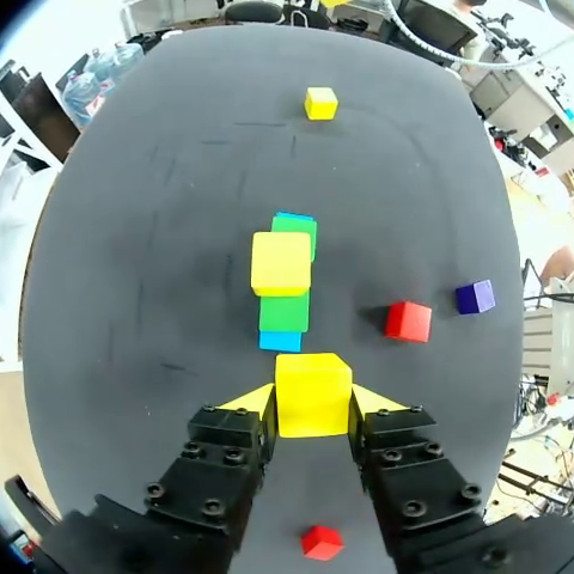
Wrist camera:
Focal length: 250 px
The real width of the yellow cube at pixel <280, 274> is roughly 3.1 cm.
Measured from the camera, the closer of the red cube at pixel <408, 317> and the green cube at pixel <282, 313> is the green cube.
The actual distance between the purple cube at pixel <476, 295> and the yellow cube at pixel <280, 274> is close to 20.1 cm.
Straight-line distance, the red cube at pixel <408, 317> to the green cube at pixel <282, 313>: 10.8 cm.
